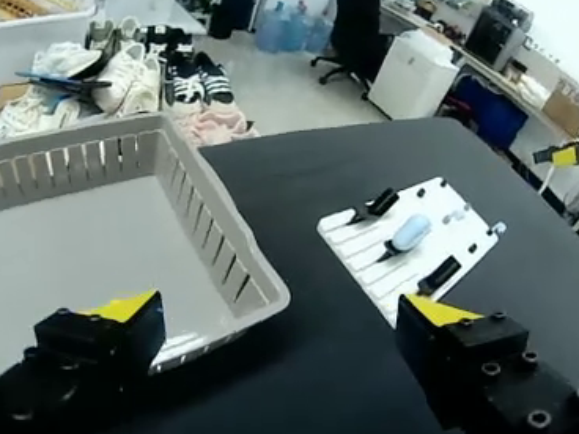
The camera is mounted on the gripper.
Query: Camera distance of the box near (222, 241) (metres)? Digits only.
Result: 0.278
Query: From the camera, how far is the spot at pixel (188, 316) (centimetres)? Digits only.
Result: 27.6
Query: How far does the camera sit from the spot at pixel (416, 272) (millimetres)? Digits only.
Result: 379
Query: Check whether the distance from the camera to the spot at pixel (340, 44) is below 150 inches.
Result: Yes.
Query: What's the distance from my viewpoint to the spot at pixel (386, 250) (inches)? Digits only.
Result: 15.4
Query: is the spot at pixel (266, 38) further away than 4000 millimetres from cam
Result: No.
